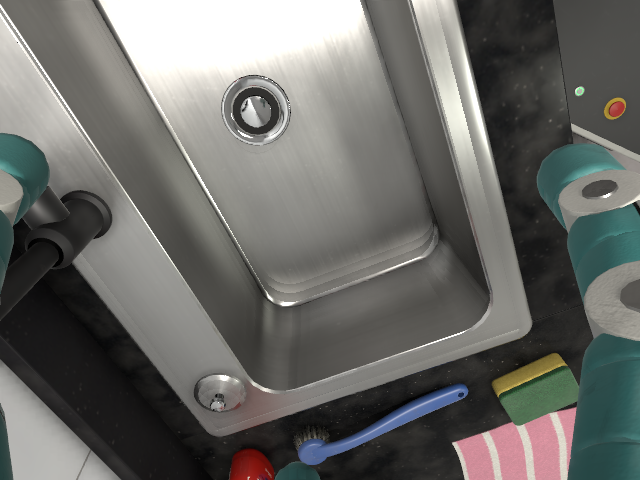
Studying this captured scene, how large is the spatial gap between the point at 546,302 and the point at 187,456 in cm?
52.2

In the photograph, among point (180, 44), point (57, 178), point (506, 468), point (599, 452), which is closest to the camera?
point (599, 452)

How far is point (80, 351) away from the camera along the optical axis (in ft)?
1.67

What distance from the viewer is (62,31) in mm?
445

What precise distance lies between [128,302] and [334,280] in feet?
1.04

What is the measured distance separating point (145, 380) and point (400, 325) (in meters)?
0.34

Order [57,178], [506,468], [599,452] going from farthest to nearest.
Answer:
[506,468]
[57,178]
[599,452]

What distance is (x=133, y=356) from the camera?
0.55 m

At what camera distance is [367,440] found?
593 mm

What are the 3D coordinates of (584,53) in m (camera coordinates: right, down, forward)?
(0.554, -0.391, 0.934)

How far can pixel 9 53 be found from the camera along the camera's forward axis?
39.0cm

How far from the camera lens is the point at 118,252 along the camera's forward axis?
484mm

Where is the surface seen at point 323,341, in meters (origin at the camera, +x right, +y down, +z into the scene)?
(0.005, 0.147, 0.644)

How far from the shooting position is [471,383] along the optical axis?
601mm

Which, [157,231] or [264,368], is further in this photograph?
[264,368]

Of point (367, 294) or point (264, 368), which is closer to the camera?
point (264, 368)

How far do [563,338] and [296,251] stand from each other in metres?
0.38

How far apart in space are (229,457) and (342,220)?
384 millimetres

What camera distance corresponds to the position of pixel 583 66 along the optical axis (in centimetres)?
94.6

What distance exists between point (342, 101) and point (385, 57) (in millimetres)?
76

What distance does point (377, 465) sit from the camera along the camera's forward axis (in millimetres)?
671

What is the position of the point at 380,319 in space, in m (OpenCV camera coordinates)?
(0.086, 0.113, 0.634)

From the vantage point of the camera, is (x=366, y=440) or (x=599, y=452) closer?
(x=599, y=452)
